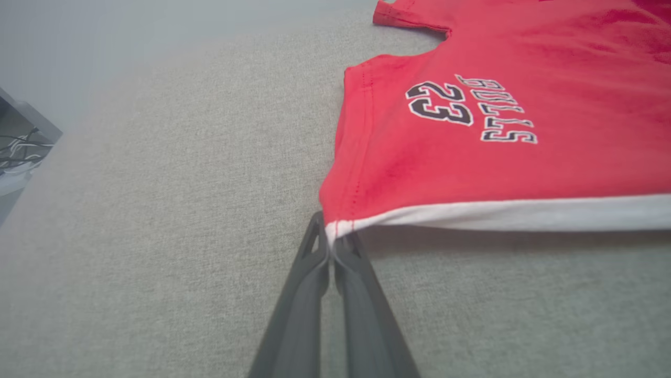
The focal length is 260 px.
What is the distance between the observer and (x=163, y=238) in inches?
5.86

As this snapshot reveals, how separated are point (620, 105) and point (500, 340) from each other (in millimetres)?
151

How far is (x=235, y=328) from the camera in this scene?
0.390 ft

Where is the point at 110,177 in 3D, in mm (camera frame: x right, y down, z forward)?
(-169, -18, 186)

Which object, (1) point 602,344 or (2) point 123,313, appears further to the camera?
(2) point 123,313

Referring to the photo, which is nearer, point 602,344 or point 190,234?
point 602,344

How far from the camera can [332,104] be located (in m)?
0.188

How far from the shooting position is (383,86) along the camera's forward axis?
0.176 metres

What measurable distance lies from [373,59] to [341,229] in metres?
0.161

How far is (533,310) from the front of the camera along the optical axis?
0.108 metres

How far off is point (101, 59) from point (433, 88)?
0.789 metres

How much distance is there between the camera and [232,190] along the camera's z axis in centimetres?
15.9

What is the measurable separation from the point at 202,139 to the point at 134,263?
95 millimetres

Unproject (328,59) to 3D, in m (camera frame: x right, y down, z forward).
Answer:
(-0.007, -0.126, 0.227)

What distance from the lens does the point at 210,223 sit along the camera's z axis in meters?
0.149

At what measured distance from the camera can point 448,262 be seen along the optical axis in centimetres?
12.1

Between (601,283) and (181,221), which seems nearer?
(601,283)
